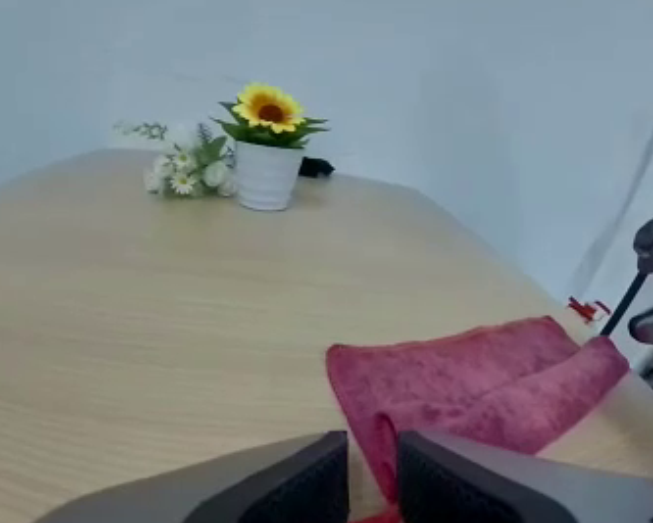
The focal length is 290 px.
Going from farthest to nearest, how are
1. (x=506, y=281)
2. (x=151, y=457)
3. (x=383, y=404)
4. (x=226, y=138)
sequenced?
(x=226, y=138) > (x=506, y=281) > (x=383, y=404) > (x=151, y=457)

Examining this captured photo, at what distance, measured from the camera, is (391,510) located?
114 millimetres

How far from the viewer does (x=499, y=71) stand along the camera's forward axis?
77.5 centimetres

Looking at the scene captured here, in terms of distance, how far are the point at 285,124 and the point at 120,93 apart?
72.9 centimetres

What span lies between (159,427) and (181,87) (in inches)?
36.27

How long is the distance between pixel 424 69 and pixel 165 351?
955 mm

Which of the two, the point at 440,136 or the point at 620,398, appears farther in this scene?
the point at 440,136

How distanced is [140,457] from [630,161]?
1.737 m

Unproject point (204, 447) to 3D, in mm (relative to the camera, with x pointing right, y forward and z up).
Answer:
(-62, 126, -89)

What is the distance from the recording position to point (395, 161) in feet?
2.969

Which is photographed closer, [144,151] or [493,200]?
[144,151]

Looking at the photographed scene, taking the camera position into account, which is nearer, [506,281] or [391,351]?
[391,351]

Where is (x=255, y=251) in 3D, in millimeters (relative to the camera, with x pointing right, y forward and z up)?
(-78, 330, 11)

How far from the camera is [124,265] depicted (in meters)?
0.259

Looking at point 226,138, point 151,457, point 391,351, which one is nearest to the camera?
point 151,457

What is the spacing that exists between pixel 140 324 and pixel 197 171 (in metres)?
0.321

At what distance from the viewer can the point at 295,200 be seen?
0.542 meters

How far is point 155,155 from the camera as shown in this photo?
2.440 feet

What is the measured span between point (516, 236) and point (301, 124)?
1.034 m

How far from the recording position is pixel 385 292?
295 millimetres

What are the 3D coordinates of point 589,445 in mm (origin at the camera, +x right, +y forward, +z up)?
(183, 137, -130)

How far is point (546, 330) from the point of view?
242 millimetres

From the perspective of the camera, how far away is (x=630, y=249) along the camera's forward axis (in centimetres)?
106.2
